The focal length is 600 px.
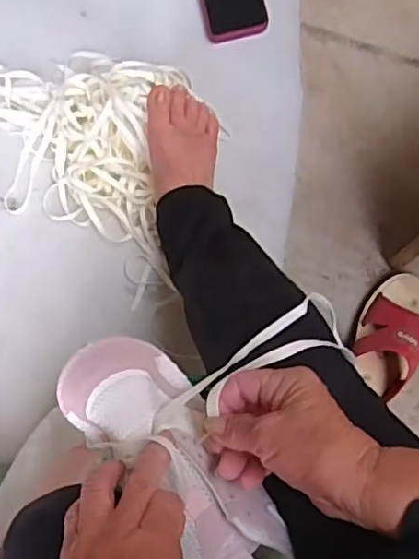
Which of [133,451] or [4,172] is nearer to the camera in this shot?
[133,451]

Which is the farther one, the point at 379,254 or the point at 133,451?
the point at 379,254

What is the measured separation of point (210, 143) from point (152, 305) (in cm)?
20.9

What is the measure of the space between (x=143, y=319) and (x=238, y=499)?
415mm

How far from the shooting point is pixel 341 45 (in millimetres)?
863

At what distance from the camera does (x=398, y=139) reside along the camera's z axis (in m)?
0.819

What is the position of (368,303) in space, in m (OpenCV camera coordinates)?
(0.201, 0.033, 0.777)

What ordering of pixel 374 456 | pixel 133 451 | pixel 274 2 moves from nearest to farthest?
pixel 374 456 → pixel 133 451 → pixel 274 2

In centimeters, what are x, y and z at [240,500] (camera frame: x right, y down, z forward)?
(2.1, 14.7, 38.8)

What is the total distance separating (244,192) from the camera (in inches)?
32.20

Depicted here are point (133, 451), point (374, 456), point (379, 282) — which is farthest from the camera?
point (379, 282)

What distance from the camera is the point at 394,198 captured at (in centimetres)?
82.2

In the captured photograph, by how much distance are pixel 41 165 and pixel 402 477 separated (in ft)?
2.112

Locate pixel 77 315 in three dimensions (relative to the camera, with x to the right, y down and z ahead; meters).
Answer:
(-0.170, 0.048, 0.775)

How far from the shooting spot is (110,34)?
869 mm

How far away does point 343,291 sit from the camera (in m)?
0.796

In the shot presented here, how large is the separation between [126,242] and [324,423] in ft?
1.655

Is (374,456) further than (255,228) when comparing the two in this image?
No

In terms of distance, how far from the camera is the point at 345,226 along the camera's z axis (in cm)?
81.3

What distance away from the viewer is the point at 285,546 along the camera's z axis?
1.322 feet

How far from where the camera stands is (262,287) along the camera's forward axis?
1.819 ft

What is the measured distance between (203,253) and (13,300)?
12.24 inches

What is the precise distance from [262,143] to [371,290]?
241mm
